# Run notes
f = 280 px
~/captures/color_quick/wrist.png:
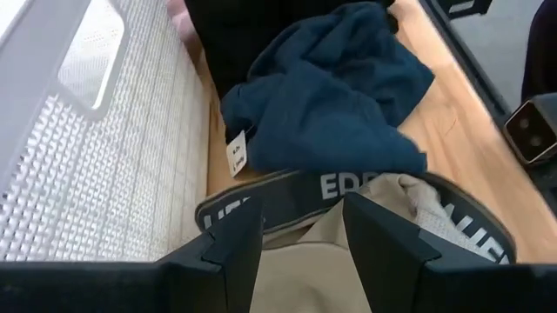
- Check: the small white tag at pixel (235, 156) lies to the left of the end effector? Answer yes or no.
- yes
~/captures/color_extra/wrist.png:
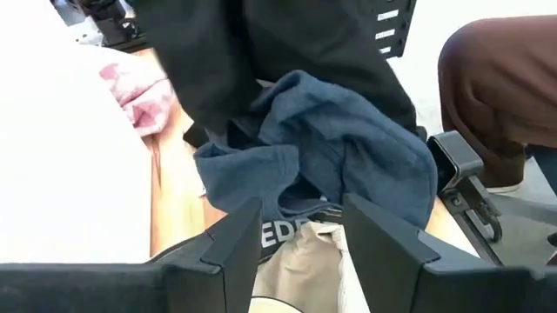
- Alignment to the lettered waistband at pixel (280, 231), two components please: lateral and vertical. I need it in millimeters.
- 11 mm to the left, 81 mm down
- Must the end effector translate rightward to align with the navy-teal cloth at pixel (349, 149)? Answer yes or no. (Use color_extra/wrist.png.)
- yes
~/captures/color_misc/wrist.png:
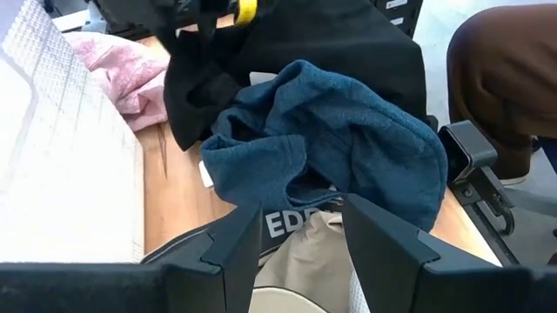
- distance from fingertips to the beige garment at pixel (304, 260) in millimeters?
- 116 mm
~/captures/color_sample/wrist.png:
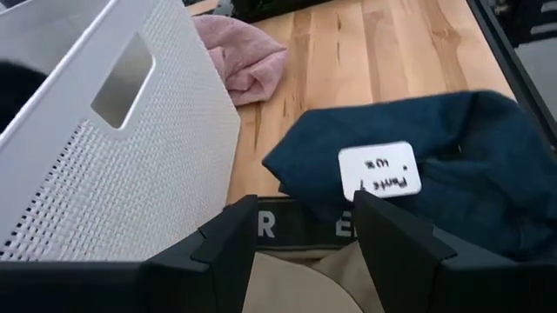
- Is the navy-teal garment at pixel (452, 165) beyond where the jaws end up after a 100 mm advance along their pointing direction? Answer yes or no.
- no
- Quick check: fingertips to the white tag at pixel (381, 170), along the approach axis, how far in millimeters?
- 82 mm
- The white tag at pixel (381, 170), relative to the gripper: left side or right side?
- right
